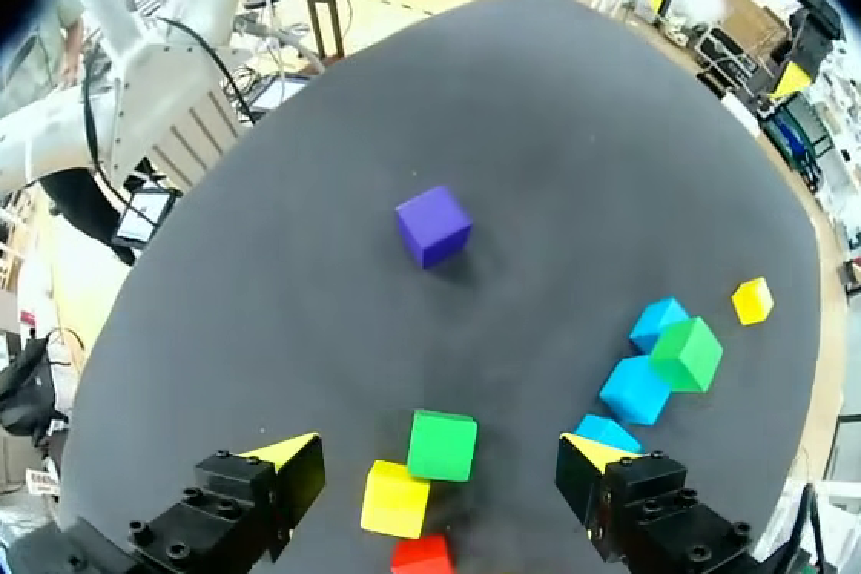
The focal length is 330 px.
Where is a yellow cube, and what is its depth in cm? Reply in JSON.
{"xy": [398, 499], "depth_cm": 13.4}
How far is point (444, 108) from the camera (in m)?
0.211
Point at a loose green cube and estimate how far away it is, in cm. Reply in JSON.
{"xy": [444, 442], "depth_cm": 14.0}
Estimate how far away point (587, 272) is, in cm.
19.6
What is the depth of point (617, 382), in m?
0.174
